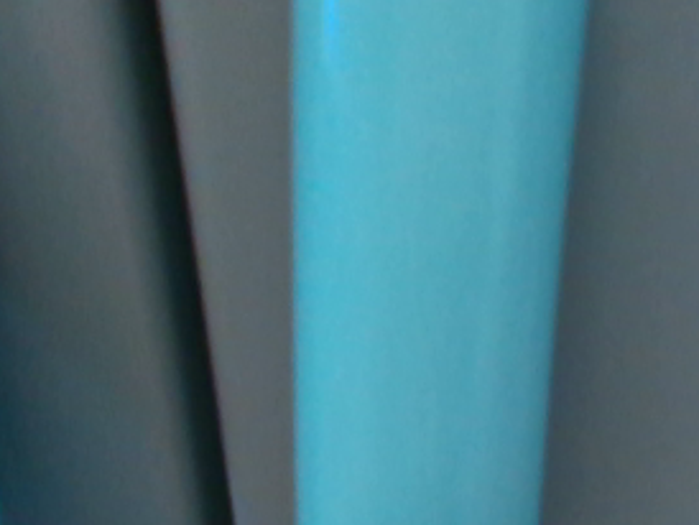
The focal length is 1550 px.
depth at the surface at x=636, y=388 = 0.139 m.
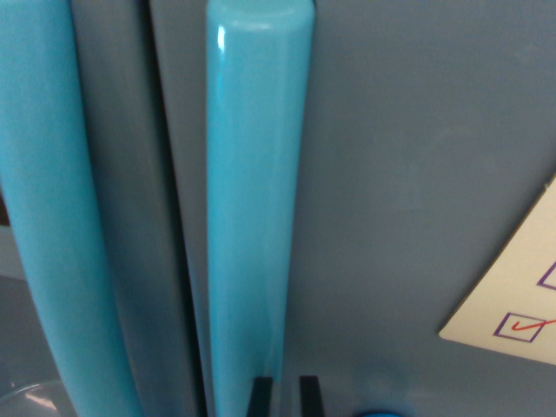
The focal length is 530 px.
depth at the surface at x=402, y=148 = 0.125 m.
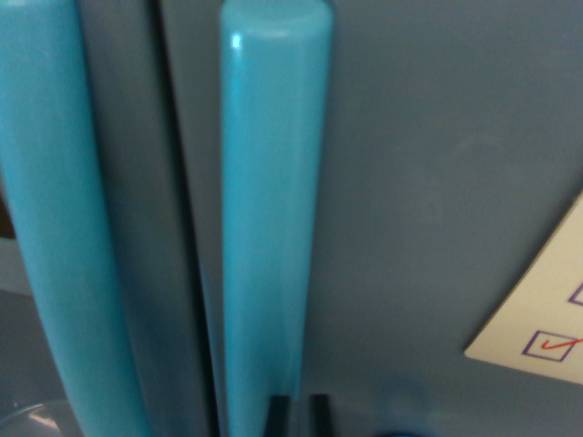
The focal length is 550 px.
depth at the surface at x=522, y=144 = 0.128 m.
